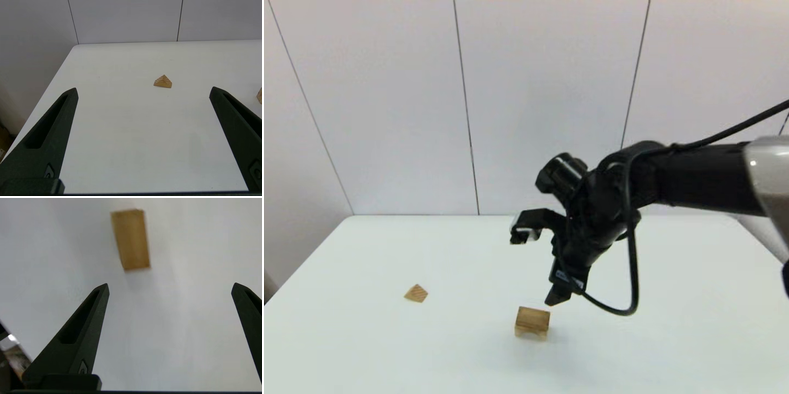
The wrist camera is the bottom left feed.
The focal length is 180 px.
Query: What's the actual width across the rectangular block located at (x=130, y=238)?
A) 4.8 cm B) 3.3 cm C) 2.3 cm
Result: B
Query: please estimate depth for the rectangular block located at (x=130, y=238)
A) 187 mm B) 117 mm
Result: A
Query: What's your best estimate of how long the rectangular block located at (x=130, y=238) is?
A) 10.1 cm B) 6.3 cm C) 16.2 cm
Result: B
